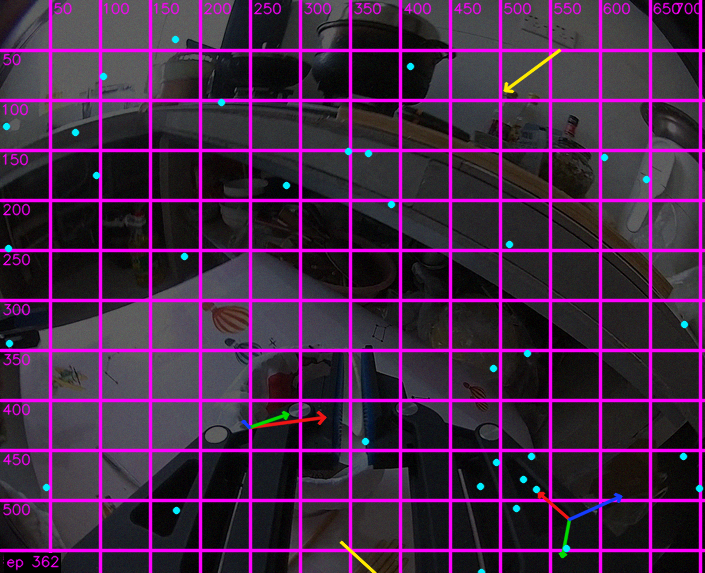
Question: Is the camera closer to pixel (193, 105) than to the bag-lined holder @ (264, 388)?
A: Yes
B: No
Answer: B

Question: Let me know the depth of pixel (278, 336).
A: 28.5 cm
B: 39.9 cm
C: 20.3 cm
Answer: B

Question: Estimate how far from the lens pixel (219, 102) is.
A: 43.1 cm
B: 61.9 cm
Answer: A

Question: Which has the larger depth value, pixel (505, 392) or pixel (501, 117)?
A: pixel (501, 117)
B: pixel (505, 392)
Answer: A

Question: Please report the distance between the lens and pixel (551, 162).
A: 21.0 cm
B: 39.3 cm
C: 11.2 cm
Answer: B

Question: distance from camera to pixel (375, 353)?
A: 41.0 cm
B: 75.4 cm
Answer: A

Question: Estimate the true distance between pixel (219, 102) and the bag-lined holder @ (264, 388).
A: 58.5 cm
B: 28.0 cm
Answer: A

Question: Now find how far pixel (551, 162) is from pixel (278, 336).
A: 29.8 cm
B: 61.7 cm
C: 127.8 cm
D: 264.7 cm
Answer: B

